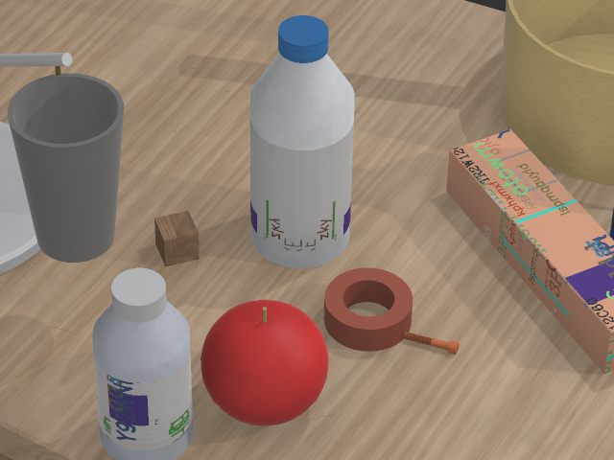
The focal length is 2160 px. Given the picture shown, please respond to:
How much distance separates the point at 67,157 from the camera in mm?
1211

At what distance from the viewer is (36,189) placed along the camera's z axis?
123.8 cm

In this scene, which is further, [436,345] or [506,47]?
[506,47]

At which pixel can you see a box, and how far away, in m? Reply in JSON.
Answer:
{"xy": [540, 236], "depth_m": 1.345}

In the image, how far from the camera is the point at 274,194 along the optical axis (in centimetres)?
133.8

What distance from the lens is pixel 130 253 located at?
138.3 cm

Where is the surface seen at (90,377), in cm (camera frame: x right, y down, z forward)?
(-13.0, 8.9, 130.3)

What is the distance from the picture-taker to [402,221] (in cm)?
140.9

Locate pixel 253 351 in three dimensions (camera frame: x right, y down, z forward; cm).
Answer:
(-3.0, 6.9, 123.1)

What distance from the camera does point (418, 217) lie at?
141.2 centimetres

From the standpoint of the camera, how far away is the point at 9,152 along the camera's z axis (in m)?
1.433

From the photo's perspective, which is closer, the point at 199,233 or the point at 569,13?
the point at 199,233

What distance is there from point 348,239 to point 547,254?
0.136 m

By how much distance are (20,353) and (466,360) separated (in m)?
0.272

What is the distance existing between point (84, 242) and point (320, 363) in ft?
0.512

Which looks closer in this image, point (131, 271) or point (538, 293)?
point (131, 271)

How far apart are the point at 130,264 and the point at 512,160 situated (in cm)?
25.5

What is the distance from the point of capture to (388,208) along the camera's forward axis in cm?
141.8

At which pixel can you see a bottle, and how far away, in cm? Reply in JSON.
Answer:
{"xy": [143, 371], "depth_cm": 119.7}
